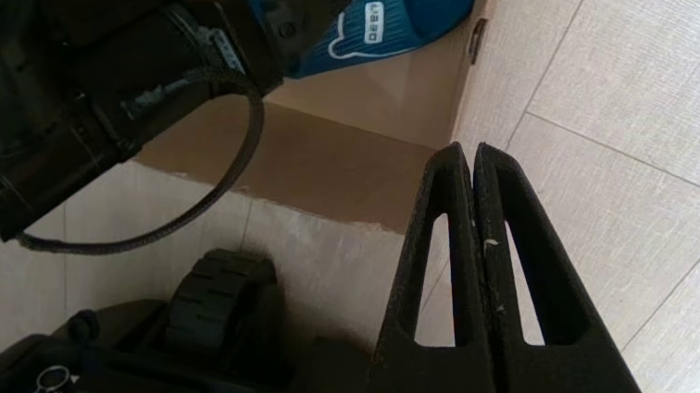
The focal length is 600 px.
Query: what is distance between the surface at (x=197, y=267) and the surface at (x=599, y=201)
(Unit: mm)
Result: The distance is about 369 mm.
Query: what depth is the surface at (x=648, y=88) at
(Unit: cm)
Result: The camera is 42.8 cm from the surface at (x=648, y=88).
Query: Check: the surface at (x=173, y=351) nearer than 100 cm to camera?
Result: Yes.
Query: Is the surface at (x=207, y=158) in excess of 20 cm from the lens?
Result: Yes.
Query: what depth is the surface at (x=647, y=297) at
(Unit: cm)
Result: Looks like 53.0 cm.
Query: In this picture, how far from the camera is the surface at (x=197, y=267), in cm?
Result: The depth is 58.1 cm.
